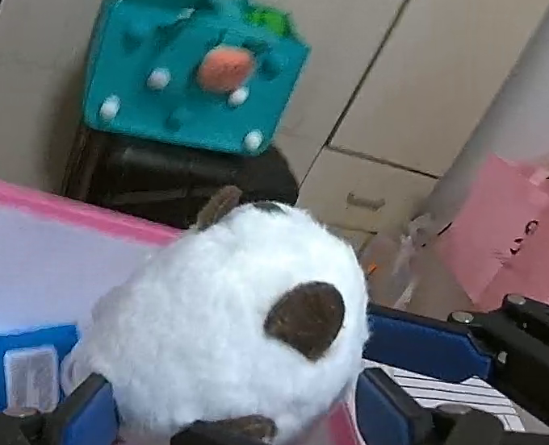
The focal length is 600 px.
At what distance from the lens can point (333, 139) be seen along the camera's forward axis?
1.234m

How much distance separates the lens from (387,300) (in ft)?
4.534

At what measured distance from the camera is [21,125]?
38.72 inches

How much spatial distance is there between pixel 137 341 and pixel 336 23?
1.015 metres

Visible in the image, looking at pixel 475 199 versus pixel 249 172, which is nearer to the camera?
pixel 249 172

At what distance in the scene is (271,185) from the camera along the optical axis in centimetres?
97.5

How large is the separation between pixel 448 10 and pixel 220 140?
559 mm

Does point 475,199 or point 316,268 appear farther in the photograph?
point 475,199

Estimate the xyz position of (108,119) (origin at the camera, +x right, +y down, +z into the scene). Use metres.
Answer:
(-0.237, -0.150, 0.836)

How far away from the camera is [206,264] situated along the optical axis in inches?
5.64

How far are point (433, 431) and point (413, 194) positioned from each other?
135.0 cm

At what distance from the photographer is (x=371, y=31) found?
109.6cm

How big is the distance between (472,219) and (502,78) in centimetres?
34.7

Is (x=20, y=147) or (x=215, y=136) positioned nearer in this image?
(x=215, y=136)

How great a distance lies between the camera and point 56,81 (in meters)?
0.957

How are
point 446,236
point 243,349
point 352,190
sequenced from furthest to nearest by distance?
point 352,190 → point 446,236 → point 243,349

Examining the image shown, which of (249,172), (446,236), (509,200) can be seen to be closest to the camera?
(249,172)

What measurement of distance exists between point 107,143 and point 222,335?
0.767 m

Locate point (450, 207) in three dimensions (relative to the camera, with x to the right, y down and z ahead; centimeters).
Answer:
(41.4, -3.7, 137.2)

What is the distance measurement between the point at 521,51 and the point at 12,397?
4.181ft

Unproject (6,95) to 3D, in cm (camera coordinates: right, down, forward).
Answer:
(-45.2, -22.1, 93.9)

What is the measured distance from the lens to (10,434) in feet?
0.288

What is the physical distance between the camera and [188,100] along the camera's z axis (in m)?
0.853
